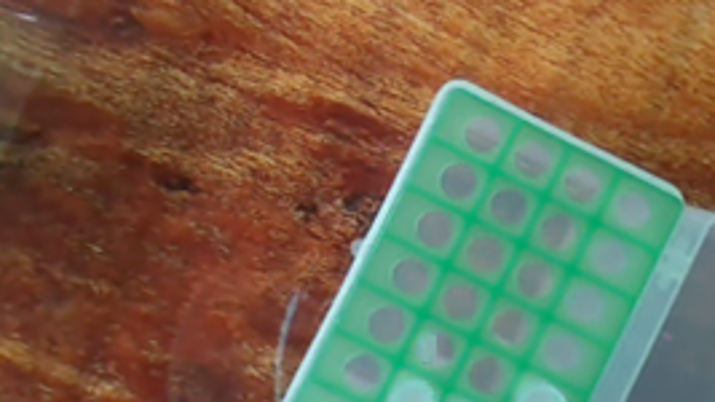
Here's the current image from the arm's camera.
(1) Estimate the camera's range to the spot at pixel (228,368). In centimetres, please. Tell me briefly.
Solution: Depth: 51.5 cm.
(2) Tell me the distance from the viewpoint to the spot at pixel (644,156). In centimetres, please. Tell me briefly.
Solution: The spot at pixel (644,156) sits about 50.9 cm away.
(3) Distance of the spot at pixel (298,285) from the lens? In centimetres, please. Tell me briefly.
Solution: 51.3 cm or so.
(4) What distance separates the spot at pixel (124,28) from the camera? In centimetres, please. Tell me briefly.
Solution: The spot at pixel (124,28) sits about 51.0 cm away.
(5) Checking: how far is the spot at pixel (306,188) from my camera right now? In centimetres, please. Tell me briefly.
Solution: Roughly 51.2 cm.
